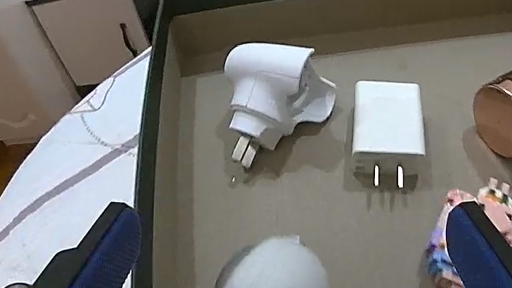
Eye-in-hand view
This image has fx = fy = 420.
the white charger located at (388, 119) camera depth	0.22 m.
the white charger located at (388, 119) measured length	0.06 m.
